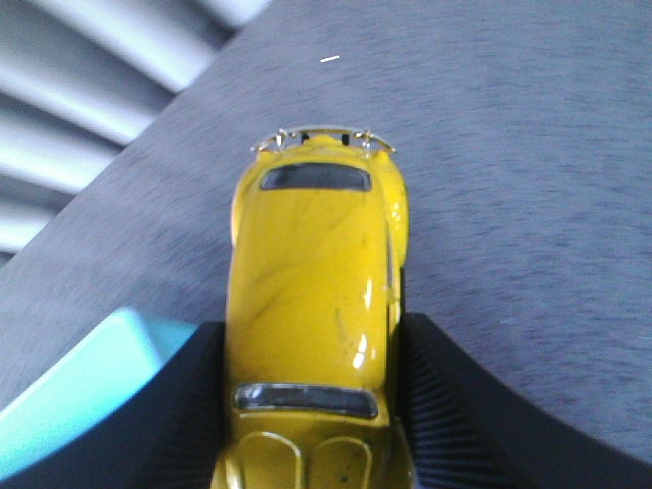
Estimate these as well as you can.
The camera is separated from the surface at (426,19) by 14.2 in.
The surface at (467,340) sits 12.1 in from the camera.
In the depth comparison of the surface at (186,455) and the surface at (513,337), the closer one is the surface at (186,455).
